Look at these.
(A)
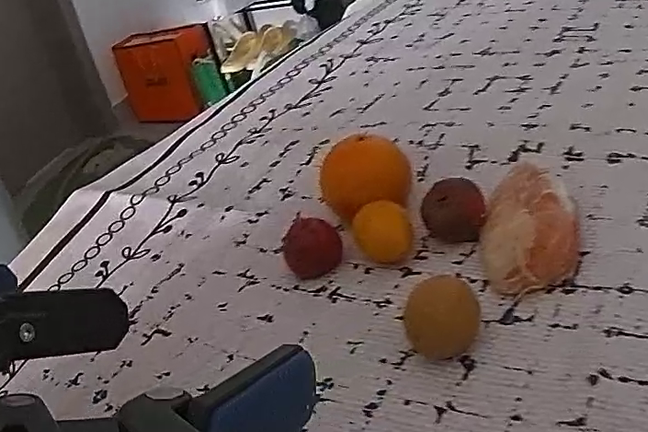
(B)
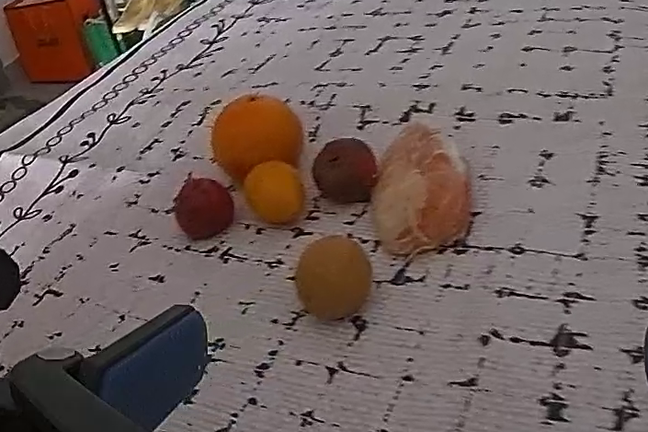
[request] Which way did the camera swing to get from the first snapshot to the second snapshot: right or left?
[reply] right
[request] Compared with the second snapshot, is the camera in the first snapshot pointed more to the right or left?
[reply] left
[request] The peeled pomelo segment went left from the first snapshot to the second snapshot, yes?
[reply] yes
